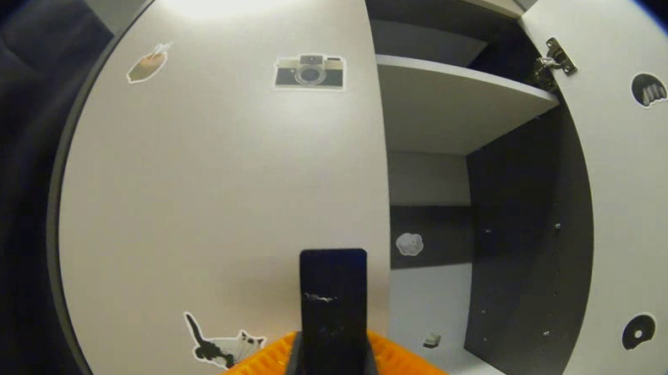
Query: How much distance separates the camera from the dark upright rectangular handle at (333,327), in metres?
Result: 0.105 m
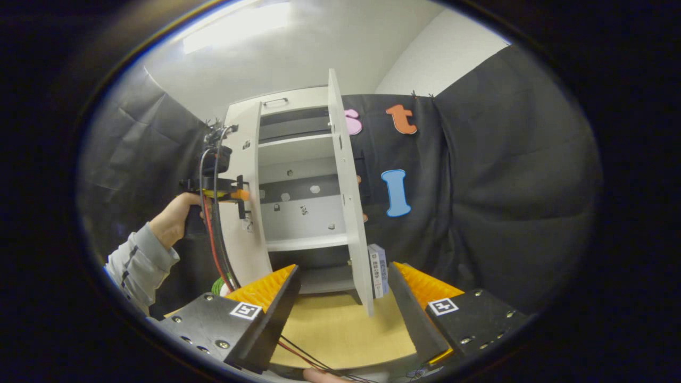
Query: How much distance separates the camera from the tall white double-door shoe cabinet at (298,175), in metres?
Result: 0.905 m
